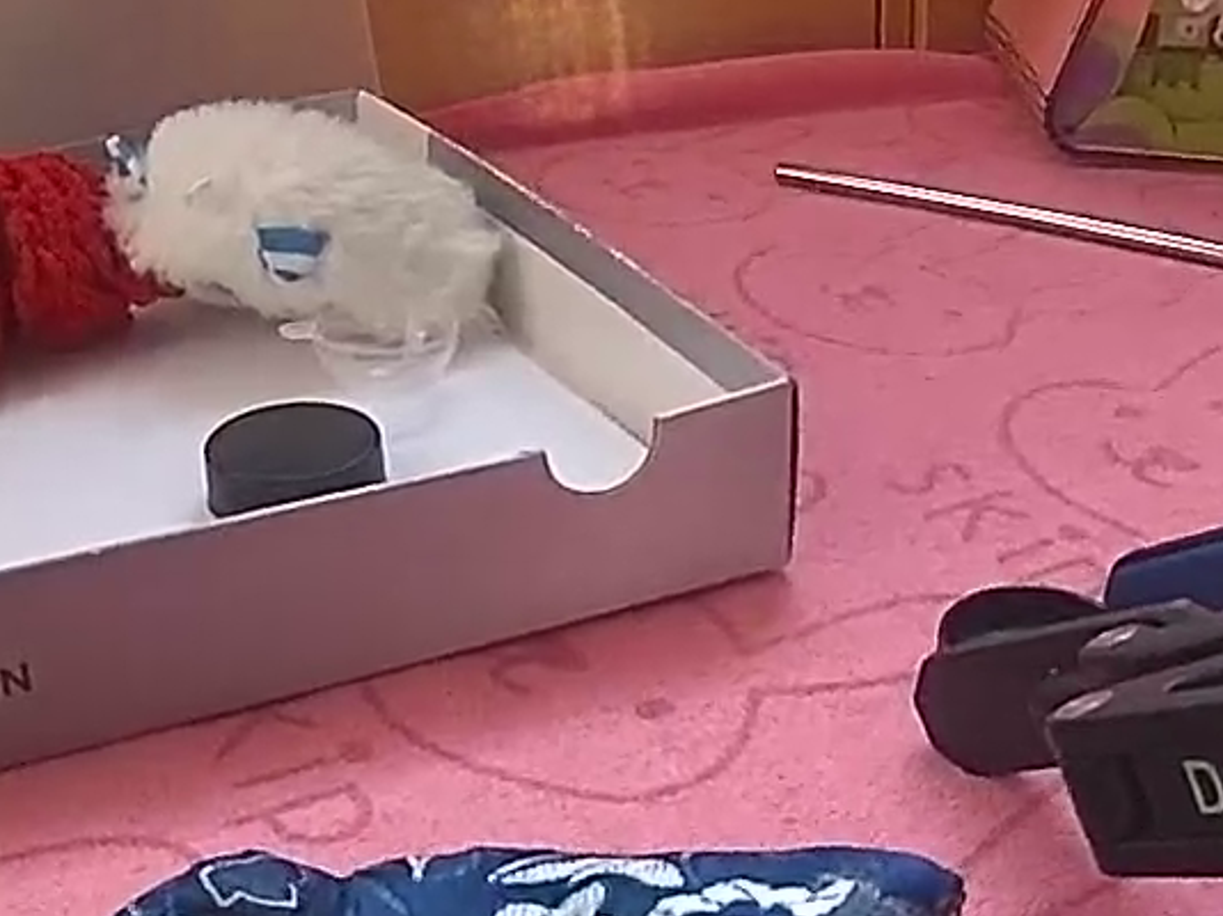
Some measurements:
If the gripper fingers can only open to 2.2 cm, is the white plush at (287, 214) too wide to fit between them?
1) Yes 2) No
1
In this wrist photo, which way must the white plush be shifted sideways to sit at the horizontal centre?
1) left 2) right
2
